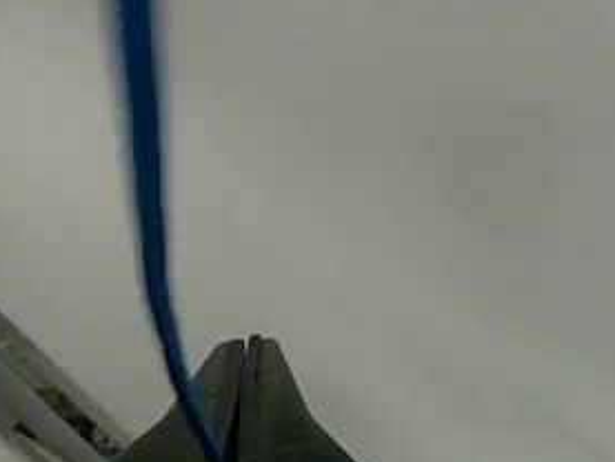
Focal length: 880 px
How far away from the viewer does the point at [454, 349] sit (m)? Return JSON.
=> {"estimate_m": 0.24}
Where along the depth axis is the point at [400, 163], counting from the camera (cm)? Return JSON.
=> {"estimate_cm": 25}
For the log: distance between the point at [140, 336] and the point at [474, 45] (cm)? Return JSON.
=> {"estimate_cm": 14}
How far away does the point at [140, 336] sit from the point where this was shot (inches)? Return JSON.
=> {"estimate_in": 11}
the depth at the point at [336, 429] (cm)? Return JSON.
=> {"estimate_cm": 25}
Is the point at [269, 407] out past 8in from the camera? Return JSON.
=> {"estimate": false}
